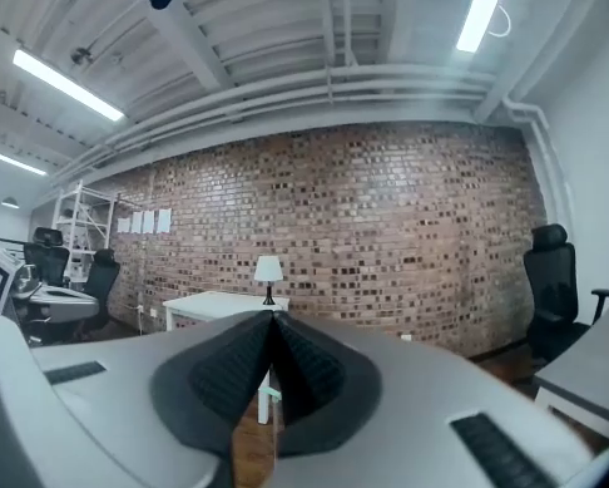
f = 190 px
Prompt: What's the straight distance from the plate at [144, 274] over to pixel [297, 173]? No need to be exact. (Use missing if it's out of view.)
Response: missing

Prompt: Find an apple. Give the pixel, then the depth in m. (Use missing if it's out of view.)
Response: missing

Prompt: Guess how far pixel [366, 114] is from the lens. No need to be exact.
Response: 1.6 meters

